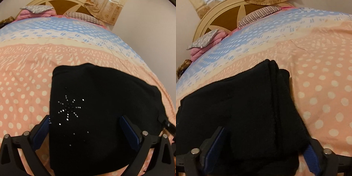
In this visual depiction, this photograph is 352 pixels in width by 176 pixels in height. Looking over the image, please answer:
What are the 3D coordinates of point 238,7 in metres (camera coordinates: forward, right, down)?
(1.377, -0.354, -1.204)

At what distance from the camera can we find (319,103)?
11.4 cm

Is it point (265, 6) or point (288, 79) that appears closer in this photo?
point (288, 79)

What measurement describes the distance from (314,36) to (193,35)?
2019mm

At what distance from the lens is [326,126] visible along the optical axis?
0.306ft

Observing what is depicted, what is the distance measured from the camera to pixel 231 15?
1.442 m

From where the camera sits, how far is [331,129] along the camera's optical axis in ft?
0.290

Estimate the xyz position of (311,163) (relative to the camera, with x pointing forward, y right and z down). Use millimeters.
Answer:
(67, 36, 55)

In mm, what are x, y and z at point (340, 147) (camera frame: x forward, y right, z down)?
(74, 68, 50)

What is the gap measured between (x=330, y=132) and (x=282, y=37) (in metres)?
0.371

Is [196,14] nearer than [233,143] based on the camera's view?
No

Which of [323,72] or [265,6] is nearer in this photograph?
[323,72]

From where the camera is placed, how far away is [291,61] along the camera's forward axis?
8.04 inches

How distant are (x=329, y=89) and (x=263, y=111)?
81 millimetres

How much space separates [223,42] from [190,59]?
1.213 meters

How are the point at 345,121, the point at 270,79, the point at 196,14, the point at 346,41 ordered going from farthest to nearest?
the point at 196,14 > the point at 346,41 > the point at 270,79 > the point at 345,121

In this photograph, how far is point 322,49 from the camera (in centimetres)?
19.7

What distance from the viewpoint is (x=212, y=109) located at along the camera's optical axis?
0.143 metres

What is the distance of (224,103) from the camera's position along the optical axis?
14.4 cm

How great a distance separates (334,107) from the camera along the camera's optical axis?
0.101 m

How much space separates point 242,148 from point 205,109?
8.5cm

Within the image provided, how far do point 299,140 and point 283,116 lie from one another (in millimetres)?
29

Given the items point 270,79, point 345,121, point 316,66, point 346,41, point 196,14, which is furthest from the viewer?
point 196,14
